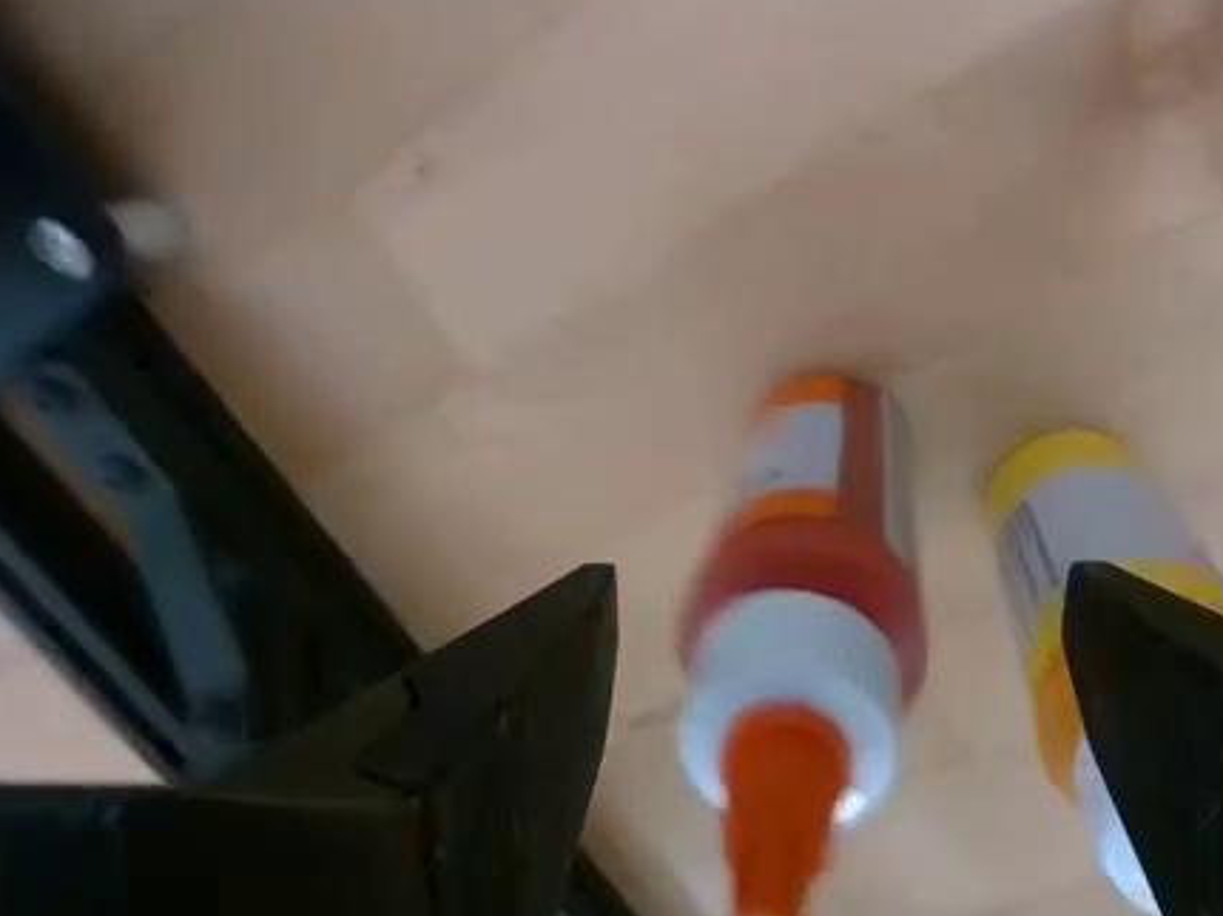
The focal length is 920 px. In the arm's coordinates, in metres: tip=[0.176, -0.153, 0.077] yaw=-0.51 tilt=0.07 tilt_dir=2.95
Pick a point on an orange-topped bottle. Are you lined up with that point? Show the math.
Orange-topped bottle: at (797, 632)
Going straight down, the gripper lands at: (811, 558)
Error right in the image ≈ -0.002 m
Error up in the image ≈ -0.005 m
Image right, in the arm's axes = (cos(yaw), sin(yaw)) = (cos(-0.51), sin(-0.51)) = (0.873, -0.488)
Image up, in the arm's axes = (-sin(yaw), cos(yaw)) = (0.488, 0.873)
Move = error right * image right + error up * image up = -0.002 * (0.873, -0.488) + (-0.005) * (0.488, 0.873) = (-0.004, -0.003) m
Target = tip + move = (0.176, -0.153) + (-0.004, -0.003) = (0.172, -0.156) m
Length of the move = sqrt((-0.004)^2 + (-0.003)^2) = 0.005 m
Lined up (within 0.02 m)? 0.005 < 0.02, so yes
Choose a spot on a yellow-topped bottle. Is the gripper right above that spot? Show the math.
Yellow-topped bottle: at (1104, 510)
Going straight down, the gripper lands at: (811, 558)
Error right in the image ≈ 0.051 m
Error up in the image ≈ -0.012 m (measured in the arm's xy plane; from this camera angle, the point appears above the landing spot)
Image right, in the arm's axes = (cos(yaw), sin(yaw)) = (cos(-0.51), sin(-0.51)) = (0.873, -0.488)
Image up, in the arm's axes = (-sin(yaw), cos(yaw)) = (0.488, 0.873)
Move = error right * image right + error up * image up = 0.051 * (0.873, -0.488) + (-0.012) * (0.488, 0.873) = (0.039, -0.035) m
Target = tip + move = (0.176, -0.153) + (0.039, -0.035) = (0.215, -0.188) m
Length of the move = sqrt(0.039^2 + (-0.035)^2) = 0.052 m
Lined up (within 0.02 m)? 0.052 >= 0.02, so no
